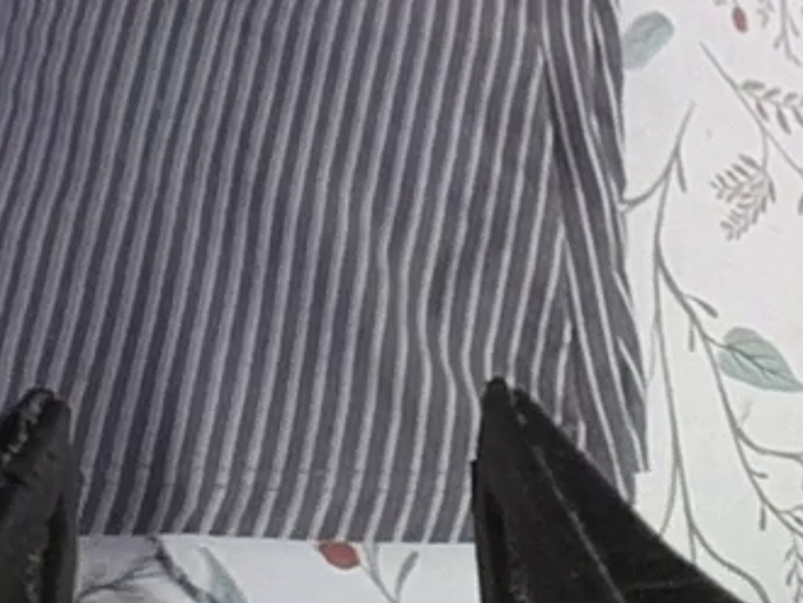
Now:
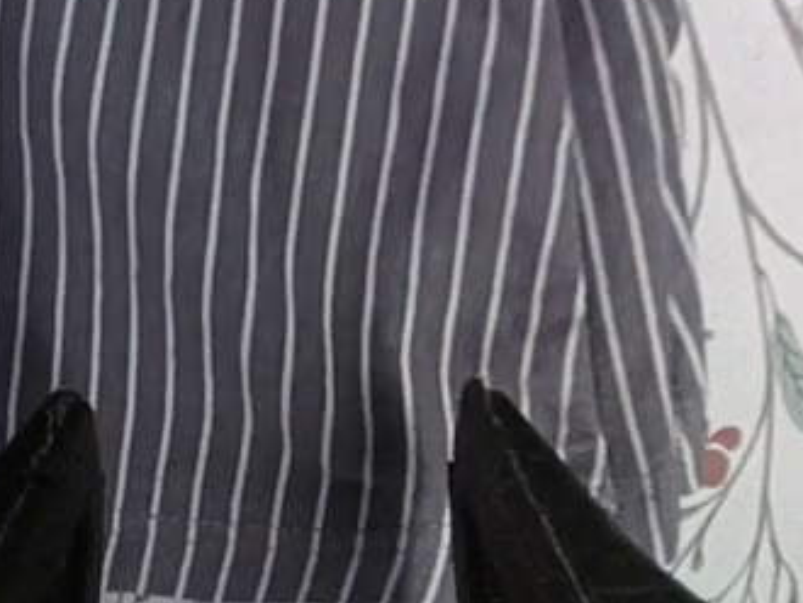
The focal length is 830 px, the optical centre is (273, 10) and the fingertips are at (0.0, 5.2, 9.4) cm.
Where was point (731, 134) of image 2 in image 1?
[688, 487]
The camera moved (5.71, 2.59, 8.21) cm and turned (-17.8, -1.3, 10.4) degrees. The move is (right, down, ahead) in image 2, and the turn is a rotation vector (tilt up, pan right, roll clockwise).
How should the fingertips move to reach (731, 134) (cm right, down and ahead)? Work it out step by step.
Match in image 1: (688, 487)
Lens distortion: too large to triangulate
Estimated depth ≈ 11.9 cm
Right of the camera ≈ 7.4 cm
Down from the camera ≈ 2.0 cm
From the fingertips = (right, down, depth) - fingertips = (7.4, 2.0, 11.9) - (0.0, 5.2, 9.4) = (7.4, -3.2, 2.5) cm
Between the fingers? no
